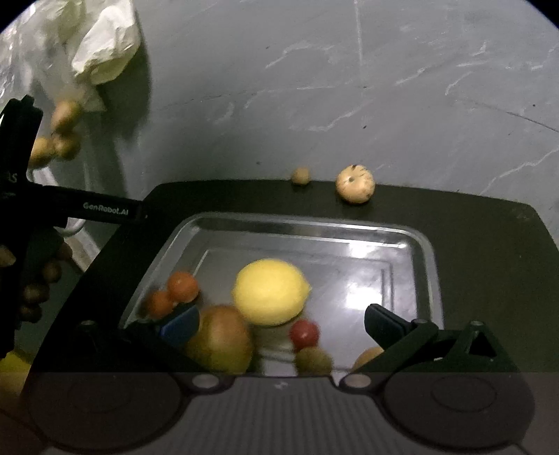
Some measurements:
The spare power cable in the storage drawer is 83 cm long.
Query: Please determine how far apart the pale round fruit @ (355, 184) and the dark desk @ (489, 238) are.
Result: 7.6 inches
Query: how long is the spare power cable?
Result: The spare power cable is 83 cm long.
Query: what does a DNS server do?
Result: It translates domain names into IP addresses.
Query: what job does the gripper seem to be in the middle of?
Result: It seems to be picking up or sorting round, fruit-like items at a tray.
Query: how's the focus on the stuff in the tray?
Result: A bit soft, but readable.
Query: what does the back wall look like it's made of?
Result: It looks like grey marble or a marble-effect panel with pale veins.
